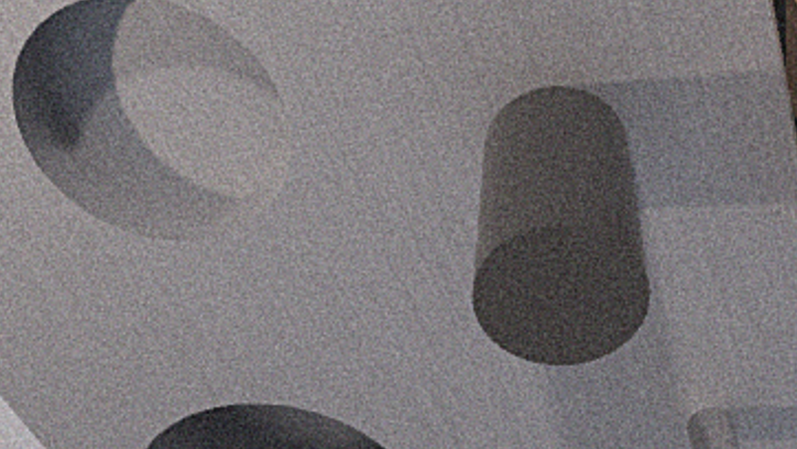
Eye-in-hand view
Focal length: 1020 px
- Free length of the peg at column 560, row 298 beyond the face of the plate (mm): 34
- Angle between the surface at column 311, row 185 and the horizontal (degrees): 0
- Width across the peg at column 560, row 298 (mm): 20
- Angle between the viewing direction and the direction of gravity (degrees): 34
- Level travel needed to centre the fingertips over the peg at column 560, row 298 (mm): 41
